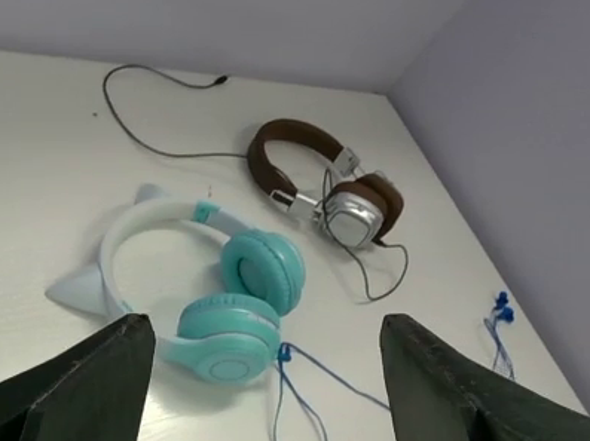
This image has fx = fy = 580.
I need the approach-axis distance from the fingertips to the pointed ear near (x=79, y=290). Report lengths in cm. 20.5 centimeters
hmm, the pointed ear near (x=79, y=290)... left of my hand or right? left
